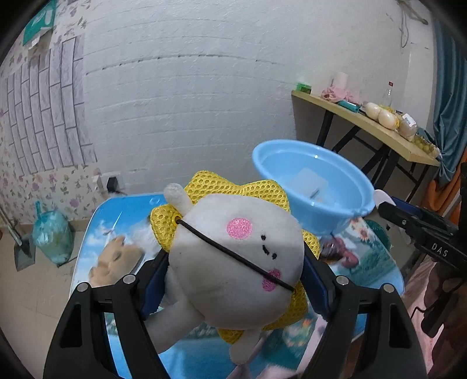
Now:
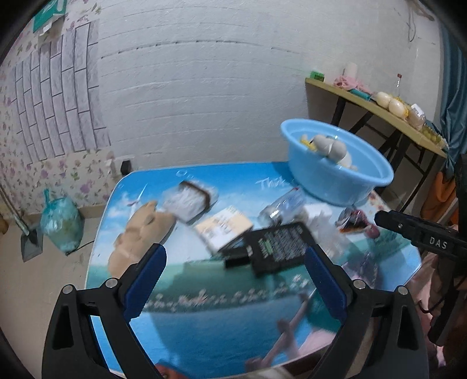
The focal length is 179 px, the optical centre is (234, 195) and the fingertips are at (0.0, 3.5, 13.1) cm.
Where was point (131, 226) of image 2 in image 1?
[101, 260]
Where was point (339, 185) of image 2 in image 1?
[312, 217]
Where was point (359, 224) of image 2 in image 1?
[332, 256]
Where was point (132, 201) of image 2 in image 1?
[107, 229]
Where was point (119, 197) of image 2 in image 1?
[97, 224]
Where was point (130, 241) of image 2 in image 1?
[100, 275]
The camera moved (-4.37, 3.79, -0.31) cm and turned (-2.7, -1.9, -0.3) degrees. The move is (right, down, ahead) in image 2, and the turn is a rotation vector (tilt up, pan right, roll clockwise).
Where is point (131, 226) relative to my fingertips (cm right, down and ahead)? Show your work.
Match in image 1: (101, 260)
Lens distortion: too large to triangulate
Depth by eye: about 18.3 cm
Right of the camera: about -12.1 cm
Down from the camera: about 3.6 cm
From the fingertips = (right, down, depth) - fingertips = (-12.1, 3.6, 18.3) - (0.0, 3.5, 13.1) = (-12.1, 0.1, 5.2) cm
Between the fingers? no
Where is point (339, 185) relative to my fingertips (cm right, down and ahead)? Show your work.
Match in image 1: (312, 217)
Lens distortion: too large to triangulate
Depth by eye: about 25.6 cm
Right of the camera: about 17.0 cm
Down from the camera: about -1.5 cm
From the fingertips = (right, down, depth) - fingertips = (17.0, -1.5, 25.6) - (0.0, 3.5, 13.1) = (17.0, -5.0, 12.5) cm
Between the fingers? no
